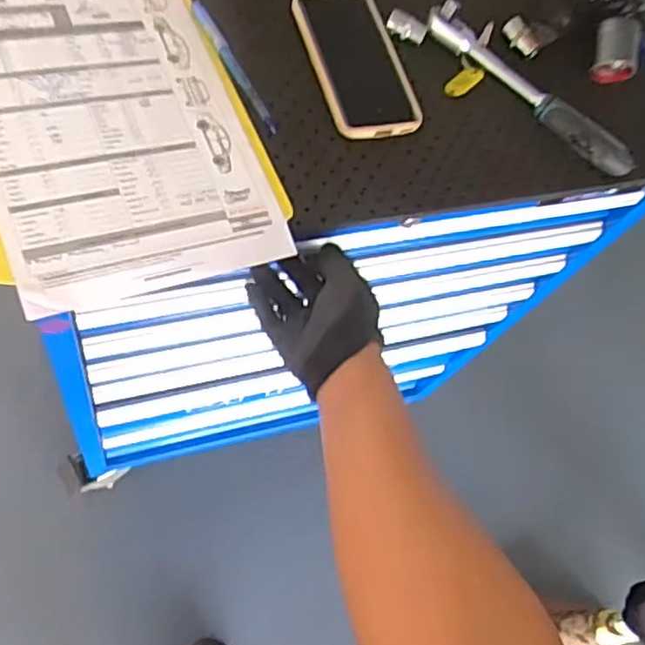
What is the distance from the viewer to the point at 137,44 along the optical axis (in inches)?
22.97

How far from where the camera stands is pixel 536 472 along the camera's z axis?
1.693 metres

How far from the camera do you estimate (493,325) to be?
3.538 feet

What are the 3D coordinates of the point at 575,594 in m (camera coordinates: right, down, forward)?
(0.607, 0.651, 1.619)

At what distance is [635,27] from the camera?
0.698 meters

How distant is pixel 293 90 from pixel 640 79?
381 mm

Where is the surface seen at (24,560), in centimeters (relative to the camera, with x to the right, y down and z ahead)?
(-59.9, 47.8, 133.6)

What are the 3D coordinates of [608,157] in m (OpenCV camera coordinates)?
(0.276, -0.160, 0.659)

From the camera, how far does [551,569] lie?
65.59 inches

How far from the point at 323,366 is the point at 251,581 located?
934mm

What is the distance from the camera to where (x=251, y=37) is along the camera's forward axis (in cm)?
63.2

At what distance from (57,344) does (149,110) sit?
0.792 ft

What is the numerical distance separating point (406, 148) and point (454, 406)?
4.087 feet

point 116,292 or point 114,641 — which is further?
point 114,641

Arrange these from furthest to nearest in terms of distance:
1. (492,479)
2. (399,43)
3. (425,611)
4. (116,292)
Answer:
1. (492,479)
2. (399,43)
3. (116,292)
4. (425,611)

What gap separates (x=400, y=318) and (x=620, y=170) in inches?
17.70

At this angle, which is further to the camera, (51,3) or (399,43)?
(399,43)

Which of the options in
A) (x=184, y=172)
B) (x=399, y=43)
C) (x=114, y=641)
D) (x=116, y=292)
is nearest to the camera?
(x=116, y=292)

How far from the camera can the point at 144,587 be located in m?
1.329

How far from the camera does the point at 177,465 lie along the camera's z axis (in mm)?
1365

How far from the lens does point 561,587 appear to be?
165.8 cm

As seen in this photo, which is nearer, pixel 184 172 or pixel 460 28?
pixel 184 172

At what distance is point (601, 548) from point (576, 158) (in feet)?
3.996
